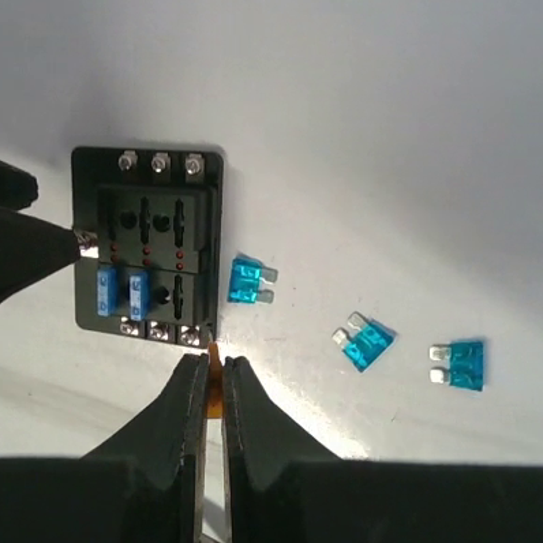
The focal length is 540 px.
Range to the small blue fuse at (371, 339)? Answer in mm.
212
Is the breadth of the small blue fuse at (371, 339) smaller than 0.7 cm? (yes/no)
no
